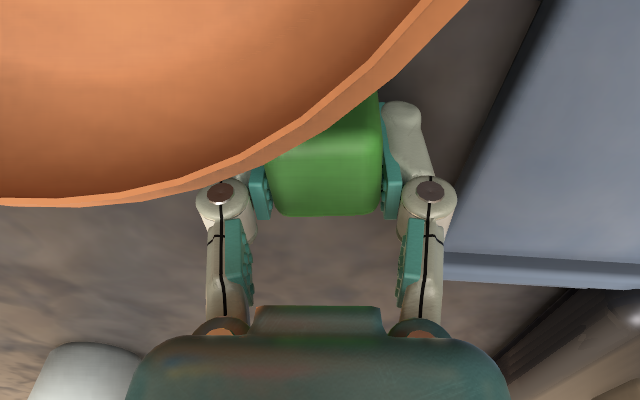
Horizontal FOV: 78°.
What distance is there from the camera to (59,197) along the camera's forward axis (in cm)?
8.8

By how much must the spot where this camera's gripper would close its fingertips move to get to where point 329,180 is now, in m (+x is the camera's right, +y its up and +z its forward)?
(0.000, -0.012, -0.024)

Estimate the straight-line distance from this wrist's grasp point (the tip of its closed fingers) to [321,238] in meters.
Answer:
0.066

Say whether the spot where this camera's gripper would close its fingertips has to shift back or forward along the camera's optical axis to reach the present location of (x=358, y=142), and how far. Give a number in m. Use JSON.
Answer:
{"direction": "back", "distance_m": 0.031}

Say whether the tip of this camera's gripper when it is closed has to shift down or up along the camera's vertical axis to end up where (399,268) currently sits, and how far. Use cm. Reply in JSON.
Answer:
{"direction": "down", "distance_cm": 3.1}

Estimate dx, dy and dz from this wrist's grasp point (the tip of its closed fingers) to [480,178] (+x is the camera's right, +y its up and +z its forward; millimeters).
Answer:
(49, -9, 9)

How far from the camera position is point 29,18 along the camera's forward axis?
0.101 metres

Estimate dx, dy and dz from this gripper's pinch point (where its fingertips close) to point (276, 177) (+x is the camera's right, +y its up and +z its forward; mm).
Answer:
(-13, -11, -24)

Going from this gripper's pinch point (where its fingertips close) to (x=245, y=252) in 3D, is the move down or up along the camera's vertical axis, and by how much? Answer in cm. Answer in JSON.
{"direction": "down", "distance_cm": 2.8}

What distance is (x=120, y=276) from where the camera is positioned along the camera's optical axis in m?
0.207

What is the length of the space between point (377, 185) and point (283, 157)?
0.081 ft

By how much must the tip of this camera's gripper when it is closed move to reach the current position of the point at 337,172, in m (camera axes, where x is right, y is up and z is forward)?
(0.002, -0.010, -0.026)

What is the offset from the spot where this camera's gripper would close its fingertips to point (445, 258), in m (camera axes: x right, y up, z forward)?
(0.047, -0.039, 0.038)

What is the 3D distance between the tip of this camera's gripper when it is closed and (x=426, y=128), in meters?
0.034

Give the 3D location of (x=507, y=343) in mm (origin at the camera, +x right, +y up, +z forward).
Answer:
(121, -93, 258)

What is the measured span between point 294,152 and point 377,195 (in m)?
0.026

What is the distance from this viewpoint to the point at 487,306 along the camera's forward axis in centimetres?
22.0

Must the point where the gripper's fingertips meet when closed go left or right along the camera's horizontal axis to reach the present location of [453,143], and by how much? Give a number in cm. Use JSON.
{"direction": "right", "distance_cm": 4.2}

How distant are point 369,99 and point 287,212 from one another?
0.035 m

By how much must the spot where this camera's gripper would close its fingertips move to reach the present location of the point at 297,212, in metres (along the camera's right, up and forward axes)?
(-0.008, -0.020, -0.014)
